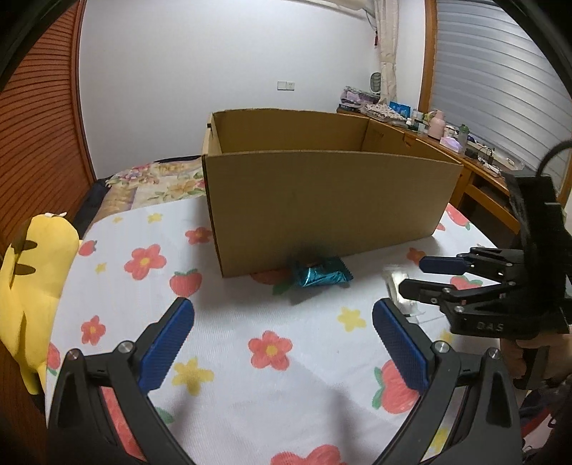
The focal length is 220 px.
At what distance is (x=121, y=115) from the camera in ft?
4.16

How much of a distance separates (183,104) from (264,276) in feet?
6.26

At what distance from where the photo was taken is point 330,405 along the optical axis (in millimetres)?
120

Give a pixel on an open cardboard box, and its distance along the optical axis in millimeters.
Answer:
[322,200], 175 millimeters

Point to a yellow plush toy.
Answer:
(32, 286)

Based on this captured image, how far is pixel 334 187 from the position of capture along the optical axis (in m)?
0.17

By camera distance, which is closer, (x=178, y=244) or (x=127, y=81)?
(x=178, y=244)

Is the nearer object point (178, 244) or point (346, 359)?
point (346, 359)

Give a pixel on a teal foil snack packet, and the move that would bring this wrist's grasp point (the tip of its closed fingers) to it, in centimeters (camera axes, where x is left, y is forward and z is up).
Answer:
(320, 274), offset (-3.2, 6.2, 0.2)

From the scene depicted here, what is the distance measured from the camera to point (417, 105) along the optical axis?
1449 mm

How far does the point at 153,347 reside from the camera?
0.213 feet

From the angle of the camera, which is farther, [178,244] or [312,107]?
[312,107]

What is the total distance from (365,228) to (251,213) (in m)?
0.12

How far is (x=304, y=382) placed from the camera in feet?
0.44

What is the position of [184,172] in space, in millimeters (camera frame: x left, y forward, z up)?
(515, 1020, 334)

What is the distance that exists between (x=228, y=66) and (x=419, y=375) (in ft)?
6.78

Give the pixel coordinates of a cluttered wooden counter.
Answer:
(476, 168)

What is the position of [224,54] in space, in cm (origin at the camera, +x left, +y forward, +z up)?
(49.9, 130.9, 152.6)

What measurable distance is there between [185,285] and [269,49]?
2069mm

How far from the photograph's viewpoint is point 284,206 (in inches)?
6.66

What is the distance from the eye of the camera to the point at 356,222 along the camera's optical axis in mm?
207
